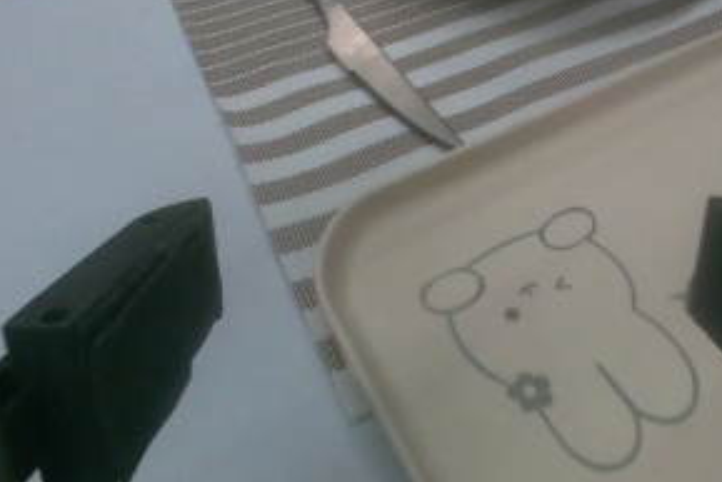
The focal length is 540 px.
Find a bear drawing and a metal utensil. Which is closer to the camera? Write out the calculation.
Bear drawing: pixel (588, 363), depth ≈ 15.8 cm
Metal utensil: pixel (361, 56), depth ≈ 24.8 cm
Depths: 15.8 < 24.8
Answer: bear drawing
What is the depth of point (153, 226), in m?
0.083
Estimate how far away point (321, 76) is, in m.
0.244
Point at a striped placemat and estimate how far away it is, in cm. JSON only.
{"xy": [505, 38], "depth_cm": 25.6}
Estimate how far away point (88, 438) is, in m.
0.061
